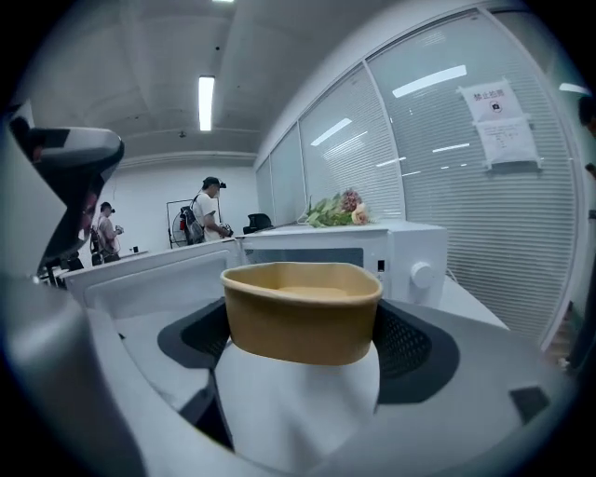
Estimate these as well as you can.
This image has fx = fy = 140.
Measured point to point, the spot at pixel (363, 123) and the microwave at (391, 256) are 4.3 ft apart.
Of the spot at pixel (269, 208) and the microwave at (391, 256), the one in front from the camera's view is the microwave at (391, 256).
The spot at pixel (363, 123) appears at a camera distance of 3.2 ft.
